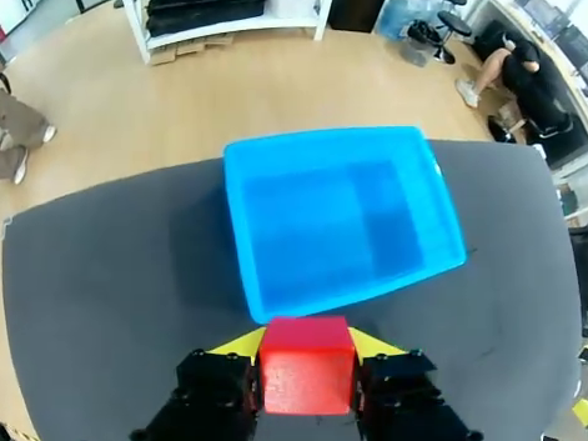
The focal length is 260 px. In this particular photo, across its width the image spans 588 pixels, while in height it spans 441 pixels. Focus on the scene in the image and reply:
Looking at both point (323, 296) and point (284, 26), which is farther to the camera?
point (284, 26)

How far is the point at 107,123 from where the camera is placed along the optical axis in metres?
1.117

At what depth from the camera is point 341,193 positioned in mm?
313

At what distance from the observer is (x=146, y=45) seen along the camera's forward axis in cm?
112.9

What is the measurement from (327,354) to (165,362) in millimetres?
244

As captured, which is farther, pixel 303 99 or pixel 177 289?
pixel 303 99

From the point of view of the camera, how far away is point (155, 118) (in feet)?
3.764

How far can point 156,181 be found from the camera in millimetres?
299

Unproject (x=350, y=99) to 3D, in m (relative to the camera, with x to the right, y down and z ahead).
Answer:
(0.295, -0.656, 1.289)

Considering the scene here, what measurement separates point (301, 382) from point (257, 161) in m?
0.225

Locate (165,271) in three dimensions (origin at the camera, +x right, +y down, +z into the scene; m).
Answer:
(-0.146, 0.056, 0.268)

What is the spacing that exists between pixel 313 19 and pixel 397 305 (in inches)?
65.80

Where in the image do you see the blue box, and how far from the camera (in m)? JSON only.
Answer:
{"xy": [333, 222], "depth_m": 0.302}

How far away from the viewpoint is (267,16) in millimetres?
1246

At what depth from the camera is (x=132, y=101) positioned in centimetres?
116.6

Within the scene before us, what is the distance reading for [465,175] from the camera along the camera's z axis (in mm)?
356

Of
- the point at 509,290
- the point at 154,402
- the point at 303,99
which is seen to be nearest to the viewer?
the point at 154,402

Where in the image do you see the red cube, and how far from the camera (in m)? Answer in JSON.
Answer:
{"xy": [308, 367], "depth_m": 0.082}

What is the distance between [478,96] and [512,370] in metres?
1.872
